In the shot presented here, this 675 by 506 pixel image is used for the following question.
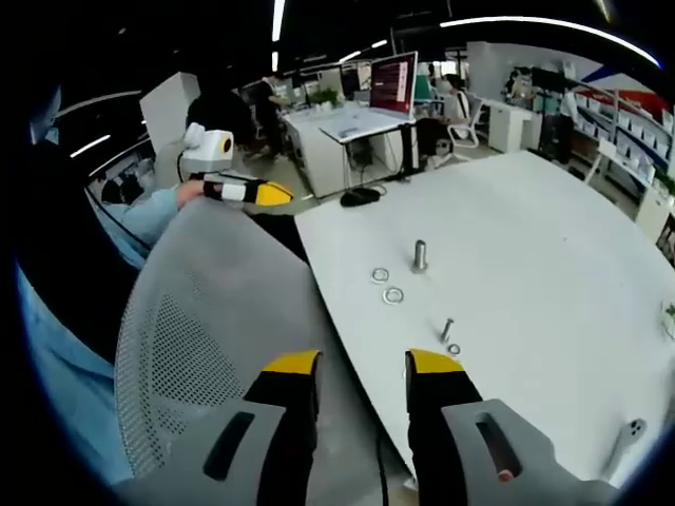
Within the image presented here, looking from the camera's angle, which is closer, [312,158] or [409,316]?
[409,316]

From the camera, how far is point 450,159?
2.486 metres

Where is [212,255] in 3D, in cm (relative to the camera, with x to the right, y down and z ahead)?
(-17.9, 0.3, 24.4)

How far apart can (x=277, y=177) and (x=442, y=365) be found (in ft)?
11.627

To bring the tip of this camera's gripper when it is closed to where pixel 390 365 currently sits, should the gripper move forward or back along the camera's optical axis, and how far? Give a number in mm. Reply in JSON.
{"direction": "forward", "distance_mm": 163}

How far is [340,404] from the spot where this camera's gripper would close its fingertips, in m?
0.211

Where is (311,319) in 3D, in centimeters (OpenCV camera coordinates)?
(-7.2, 11.5, 37.1)

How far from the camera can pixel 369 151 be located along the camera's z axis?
8.730 feet

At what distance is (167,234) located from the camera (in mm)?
195

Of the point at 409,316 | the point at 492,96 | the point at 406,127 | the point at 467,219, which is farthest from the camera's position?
the point at 492,96

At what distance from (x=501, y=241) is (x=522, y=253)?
0.058 metres

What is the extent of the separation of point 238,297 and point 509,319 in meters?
0.412

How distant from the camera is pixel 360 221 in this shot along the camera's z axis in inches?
21.79

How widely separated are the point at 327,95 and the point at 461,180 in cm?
387.1

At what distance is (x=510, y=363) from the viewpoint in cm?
24.3

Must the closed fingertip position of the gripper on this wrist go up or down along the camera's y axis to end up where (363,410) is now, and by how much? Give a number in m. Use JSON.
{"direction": "down", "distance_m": 0.169}

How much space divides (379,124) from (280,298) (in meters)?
0.608

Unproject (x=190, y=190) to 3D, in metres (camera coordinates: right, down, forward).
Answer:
(-0.233, -0.091, 0.248)

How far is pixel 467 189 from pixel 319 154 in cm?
188.9

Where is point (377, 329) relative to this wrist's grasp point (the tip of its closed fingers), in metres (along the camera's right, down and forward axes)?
(0.027, 0.065, 0.210)

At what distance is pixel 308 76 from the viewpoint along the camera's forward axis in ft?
12.092

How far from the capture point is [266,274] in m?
0.333

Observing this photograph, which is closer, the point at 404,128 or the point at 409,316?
the point at 409,316

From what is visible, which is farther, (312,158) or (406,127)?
(312,158)

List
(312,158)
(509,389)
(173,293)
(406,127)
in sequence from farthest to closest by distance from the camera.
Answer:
(312,158), (406,127), (509,389), (173,293)

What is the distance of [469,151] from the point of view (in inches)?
118.18

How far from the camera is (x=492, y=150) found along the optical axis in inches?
119.73
